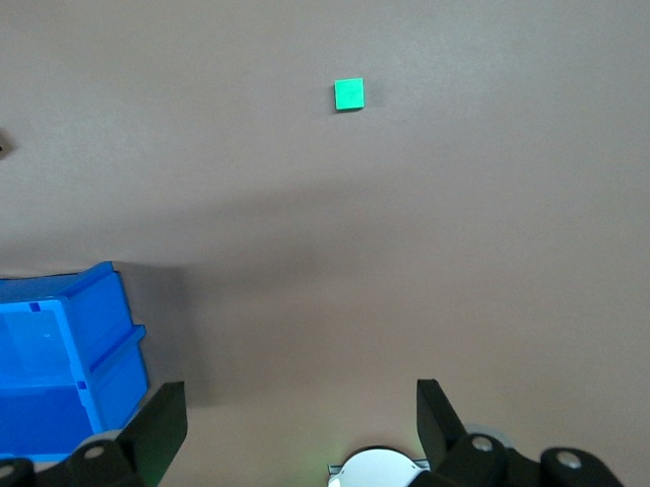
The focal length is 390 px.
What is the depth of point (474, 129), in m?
0.525
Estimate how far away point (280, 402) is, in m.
0.688
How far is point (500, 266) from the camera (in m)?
0.580
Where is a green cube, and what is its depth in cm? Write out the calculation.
Pixel: (348, 90)
Endpoints: (335, 95), (363, 93)
Size in pixels = sqrt((363 - 335)^2 + (95 - 93)^2) = 28 px
Physical size ≈ 3.5 cm
Depth = focal length * physical size / size in pixels = 390 * 3.5 / 28 = 48.8 cm
